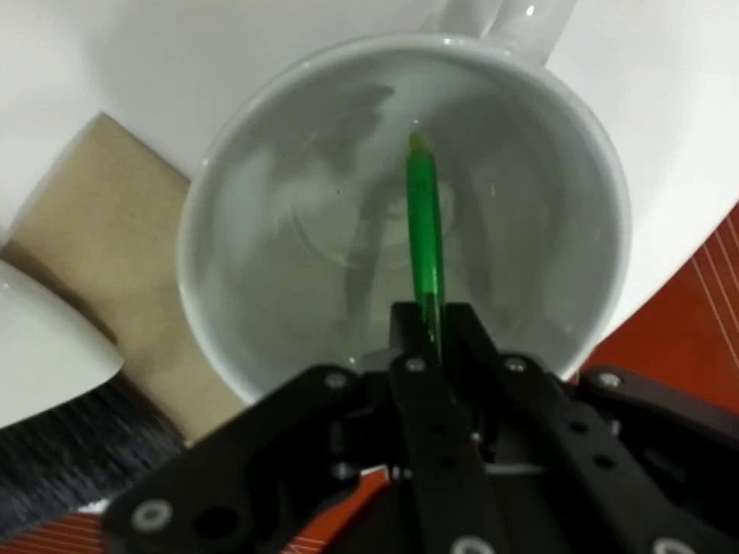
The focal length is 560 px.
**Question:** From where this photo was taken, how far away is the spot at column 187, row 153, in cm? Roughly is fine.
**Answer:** 21 centimeters

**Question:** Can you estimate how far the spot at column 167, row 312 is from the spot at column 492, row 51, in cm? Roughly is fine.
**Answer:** 17 centimeters

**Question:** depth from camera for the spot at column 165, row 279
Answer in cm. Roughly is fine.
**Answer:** 23 centimeters

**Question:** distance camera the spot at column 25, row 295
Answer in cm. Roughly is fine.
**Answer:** 21 centimeters

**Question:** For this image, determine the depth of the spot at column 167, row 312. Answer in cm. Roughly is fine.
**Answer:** 23 centimeters

